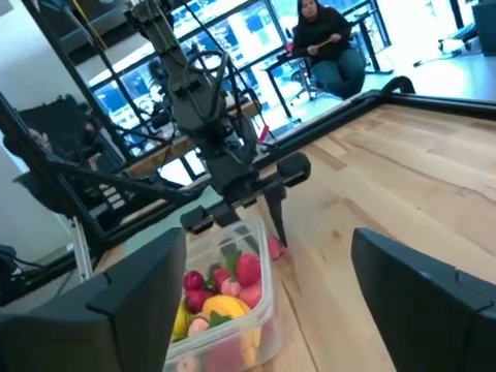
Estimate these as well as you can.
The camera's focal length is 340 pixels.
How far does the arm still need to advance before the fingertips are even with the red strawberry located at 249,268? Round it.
21 centimetres.
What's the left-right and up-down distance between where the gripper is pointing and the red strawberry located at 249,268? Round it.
Left by 1 centimetre, down by 15 centimetres.
